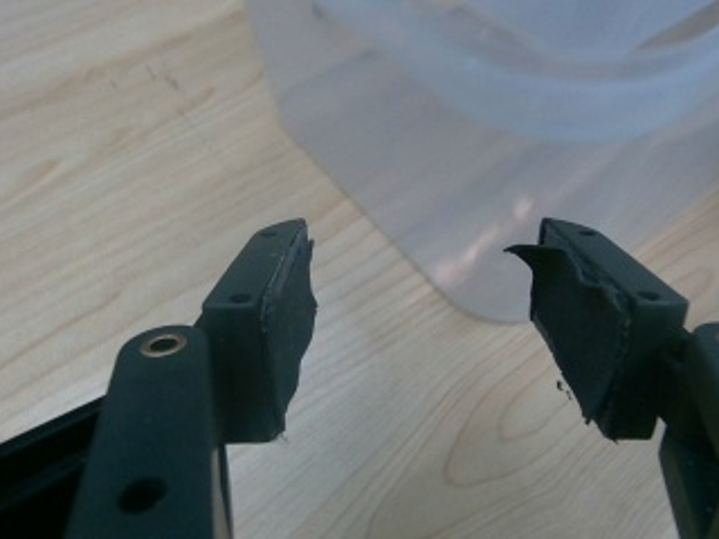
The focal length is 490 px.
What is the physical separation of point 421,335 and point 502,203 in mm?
71

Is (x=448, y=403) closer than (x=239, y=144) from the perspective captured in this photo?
Yes

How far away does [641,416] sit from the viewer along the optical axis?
8.0 cm

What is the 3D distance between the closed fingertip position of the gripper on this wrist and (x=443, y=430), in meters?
0.06

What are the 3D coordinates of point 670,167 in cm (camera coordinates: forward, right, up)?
(20.5, 13.7, 4.5)

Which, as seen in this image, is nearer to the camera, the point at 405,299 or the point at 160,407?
the point at 160,407

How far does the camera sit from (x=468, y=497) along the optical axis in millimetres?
143

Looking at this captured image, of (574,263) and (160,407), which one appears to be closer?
(160,407)

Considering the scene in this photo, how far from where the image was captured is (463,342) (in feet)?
0.56

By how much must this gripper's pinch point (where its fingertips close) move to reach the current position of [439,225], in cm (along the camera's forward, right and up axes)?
(8.6, 1.5, 2.4)

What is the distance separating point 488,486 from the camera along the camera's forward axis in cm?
14.4

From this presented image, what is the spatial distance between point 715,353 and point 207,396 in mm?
70

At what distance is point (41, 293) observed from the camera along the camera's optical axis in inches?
7.72

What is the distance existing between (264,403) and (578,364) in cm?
5.9

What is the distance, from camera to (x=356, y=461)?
5.96 inches

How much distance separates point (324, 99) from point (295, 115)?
17 millimetres

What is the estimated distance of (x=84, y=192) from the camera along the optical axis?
22.6cm

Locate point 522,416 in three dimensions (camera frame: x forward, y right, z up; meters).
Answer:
(0.154, 0.053, -0.048)

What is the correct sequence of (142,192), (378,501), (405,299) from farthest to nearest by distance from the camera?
(142,192) → (405,299) → (378,501)

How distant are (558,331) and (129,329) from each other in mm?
152

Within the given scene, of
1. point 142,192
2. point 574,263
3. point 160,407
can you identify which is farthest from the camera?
point 142,192

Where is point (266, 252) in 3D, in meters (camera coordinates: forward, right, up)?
(0.098, -0.018, 0.003)

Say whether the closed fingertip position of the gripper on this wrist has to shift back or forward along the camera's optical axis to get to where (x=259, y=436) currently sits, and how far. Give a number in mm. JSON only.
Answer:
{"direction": "back", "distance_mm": 28}

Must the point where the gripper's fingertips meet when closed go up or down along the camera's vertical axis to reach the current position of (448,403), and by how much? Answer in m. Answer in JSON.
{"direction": "down", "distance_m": 0.038}

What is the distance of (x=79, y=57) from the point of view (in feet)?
0.95

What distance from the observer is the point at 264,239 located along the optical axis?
105 mm

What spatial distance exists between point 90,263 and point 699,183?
0.843 feet
